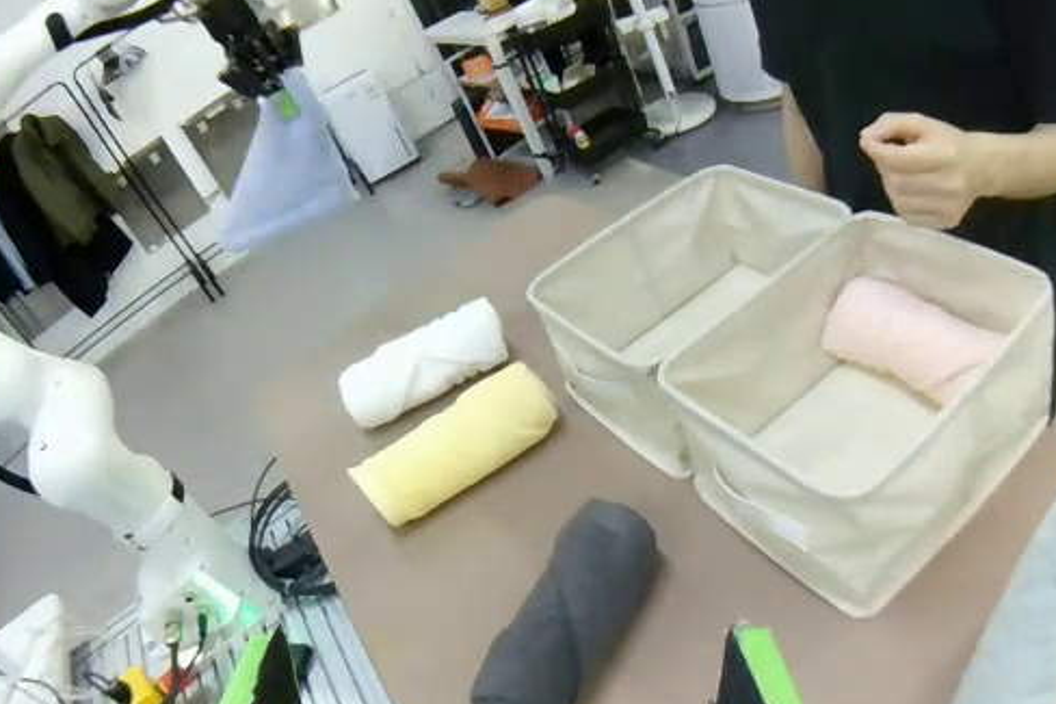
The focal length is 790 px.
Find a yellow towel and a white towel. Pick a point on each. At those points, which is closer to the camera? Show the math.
Yellow towel: at (503, 414), depth ≈ 79.6 cm
White towel: at (459, 345), depth ≈ 92.6 cm
Compare the depths: 79.6 < 92.6
Answer: yellow towel
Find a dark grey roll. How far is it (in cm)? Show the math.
Pixel: (550, 653)
Edge pixels: (526, 601), (608, 653)
Span in the image = √((608 − 526)² + (653 − 601)²) = 97 px
Physical span ≈ 7.5 cm
Depth = focal length × physical span ÷ span in the image = 790 × 7.5 ÷ 97 = 61.1 cm
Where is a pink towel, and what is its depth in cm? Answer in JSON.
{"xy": [888, 330], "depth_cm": 63.9}
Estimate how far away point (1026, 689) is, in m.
0.385
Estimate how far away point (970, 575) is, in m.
0.524
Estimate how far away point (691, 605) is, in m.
0.622
